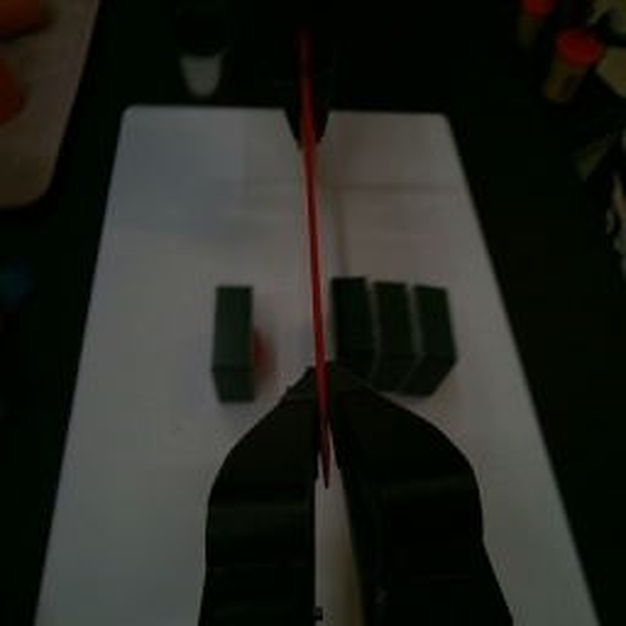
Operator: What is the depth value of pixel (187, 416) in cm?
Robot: 21.1
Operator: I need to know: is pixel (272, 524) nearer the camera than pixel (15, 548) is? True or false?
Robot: True
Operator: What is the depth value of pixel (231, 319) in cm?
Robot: 20.2
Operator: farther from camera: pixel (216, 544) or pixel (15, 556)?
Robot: pixel (15, 556)
